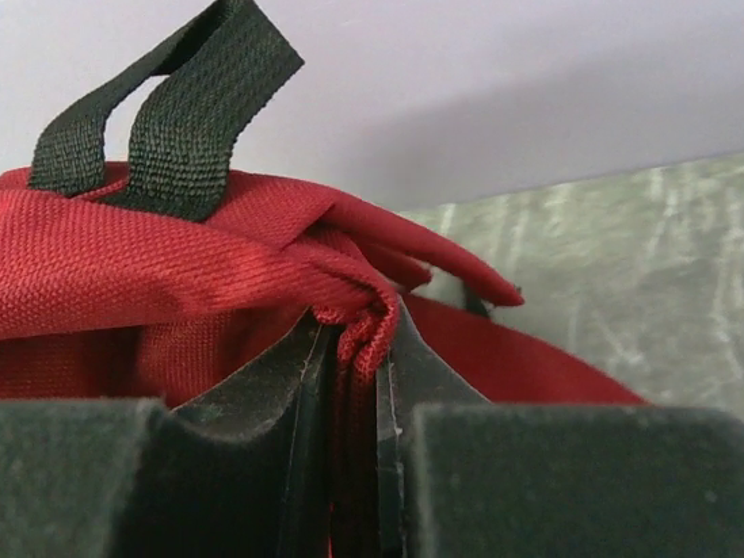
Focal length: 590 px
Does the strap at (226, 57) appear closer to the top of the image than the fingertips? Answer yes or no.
yes
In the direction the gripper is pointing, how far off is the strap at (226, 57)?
2.7 cm
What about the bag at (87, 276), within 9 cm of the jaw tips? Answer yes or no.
yes
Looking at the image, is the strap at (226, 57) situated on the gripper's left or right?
left
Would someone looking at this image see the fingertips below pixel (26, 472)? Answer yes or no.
no
